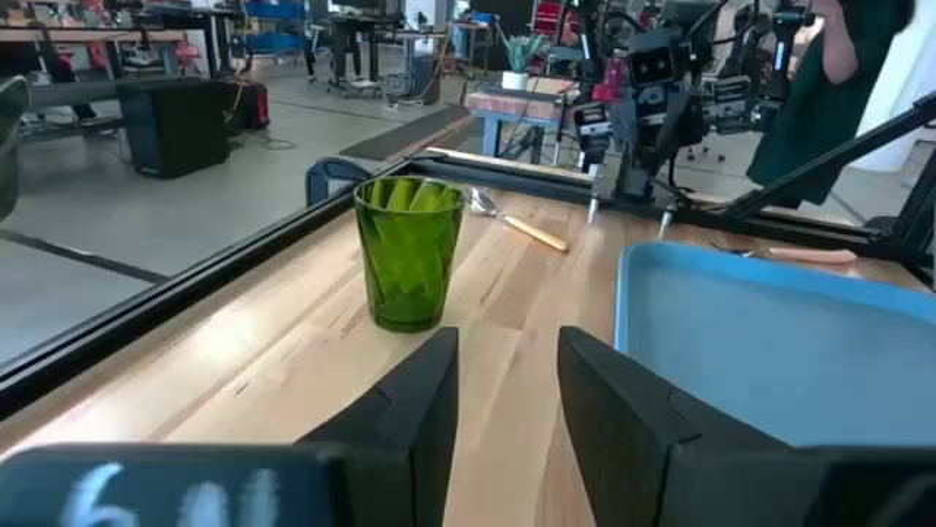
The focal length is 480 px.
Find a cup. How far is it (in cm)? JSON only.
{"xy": [404, 218], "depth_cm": 35.3}
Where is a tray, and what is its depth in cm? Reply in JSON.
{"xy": [794, 344], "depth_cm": 43.9}
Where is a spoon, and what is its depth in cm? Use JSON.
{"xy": [483, 204], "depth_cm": 69.0}
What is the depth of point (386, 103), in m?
5.87
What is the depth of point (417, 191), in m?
0.42
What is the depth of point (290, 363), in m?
0.36
